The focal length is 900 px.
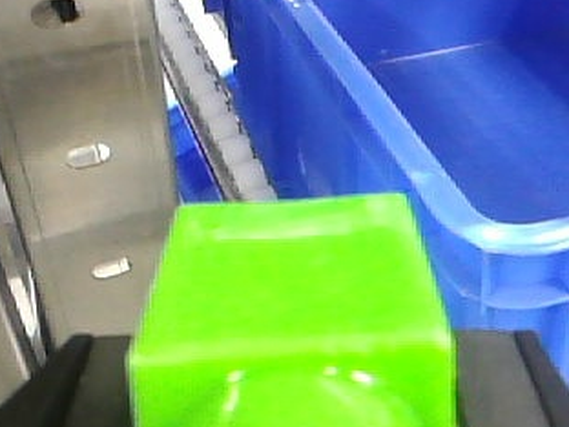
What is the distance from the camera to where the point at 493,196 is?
0.58 m

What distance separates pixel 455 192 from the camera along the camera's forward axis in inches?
12.12

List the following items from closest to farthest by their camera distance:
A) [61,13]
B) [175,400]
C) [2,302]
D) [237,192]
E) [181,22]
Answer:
[175,400]
[61,13]
[2,302]
[237,192]
[181,22]

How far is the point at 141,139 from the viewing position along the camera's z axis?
25.8cm

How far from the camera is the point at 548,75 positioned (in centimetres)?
68.6

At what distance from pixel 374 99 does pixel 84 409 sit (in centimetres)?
26.8

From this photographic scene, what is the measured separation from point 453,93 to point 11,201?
1.570ft

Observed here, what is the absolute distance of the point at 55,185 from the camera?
260 mm

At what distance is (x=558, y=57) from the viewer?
70.9 cm

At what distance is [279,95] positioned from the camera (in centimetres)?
50.2

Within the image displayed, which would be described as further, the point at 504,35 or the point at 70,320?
the point at 504,35

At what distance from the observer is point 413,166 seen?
1.044ft

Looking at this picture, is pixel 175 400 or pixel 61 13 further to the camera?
pixel 61 13

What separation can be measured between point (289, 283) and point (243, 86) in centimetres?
49.6

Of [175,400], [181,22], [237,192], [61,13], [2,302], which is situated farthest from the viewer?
[181,22]

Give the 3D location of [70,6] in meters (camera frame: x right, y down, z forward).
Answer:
(-0.055, -0.053, 0.226)

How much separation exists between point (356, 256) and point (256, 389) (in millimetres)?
22

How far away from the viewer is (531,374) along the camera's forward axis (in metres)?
0.10

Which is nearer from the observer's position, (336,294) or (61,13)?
(336,294)

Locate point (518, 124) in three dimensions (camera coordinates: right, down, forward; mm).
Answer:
(167, -63, 638)

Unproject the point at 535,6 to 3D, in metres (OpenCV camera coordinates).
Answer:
(0.206, -0.170, 0.731)

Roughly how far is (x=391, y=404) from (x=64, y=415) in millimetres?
35
